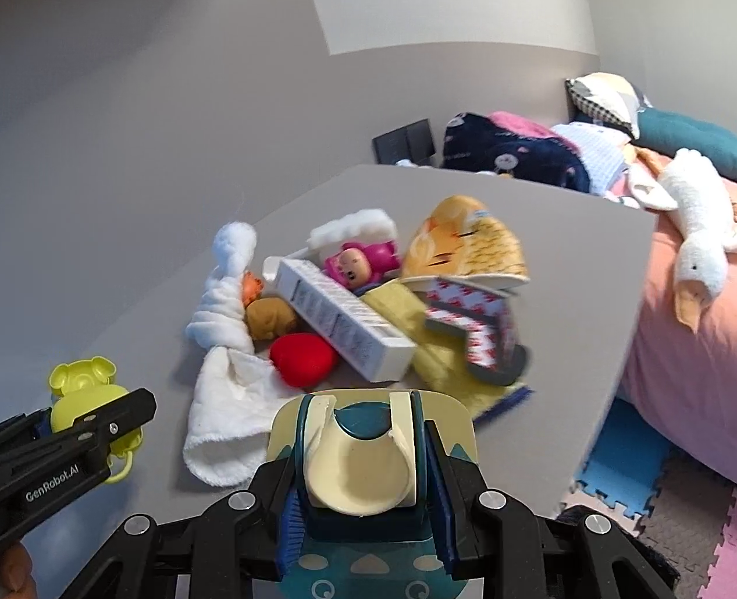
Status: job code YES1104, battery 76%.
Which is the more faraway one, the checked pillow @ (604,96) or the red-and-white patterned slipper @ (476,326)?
The checked pillow.
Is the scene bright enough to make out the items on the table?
Yes, the light is good enough to make out the items on the table.
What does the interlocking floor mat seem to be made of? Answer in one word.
Foam
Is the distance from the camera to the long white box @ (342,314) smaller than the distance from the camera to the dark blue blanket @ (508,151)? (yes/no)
Yes.
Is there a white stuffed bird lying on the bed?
Yes, a white stuffed bird is lying on the bed.
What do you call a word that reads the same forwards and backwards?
A word that reads the same forwards and backwards is called a palindrome.
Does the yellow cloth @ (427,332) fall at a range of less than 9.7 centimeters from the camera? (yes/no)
No.
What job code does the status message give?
The job code is YES1104.
